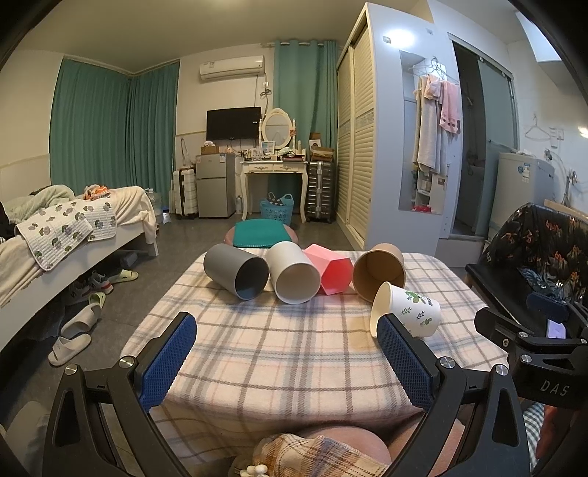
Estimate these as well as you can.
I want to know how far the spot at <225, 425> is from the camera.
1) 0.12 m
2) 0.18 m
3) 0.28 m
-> 2
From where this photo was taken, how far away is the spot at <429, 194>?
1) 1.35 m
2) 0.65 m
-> 1
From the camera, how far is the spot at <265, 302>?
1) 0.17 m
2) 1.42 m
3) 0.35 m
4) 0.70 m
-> 3
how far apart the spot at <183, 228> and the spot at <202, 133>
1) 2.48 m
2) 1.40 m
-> 2
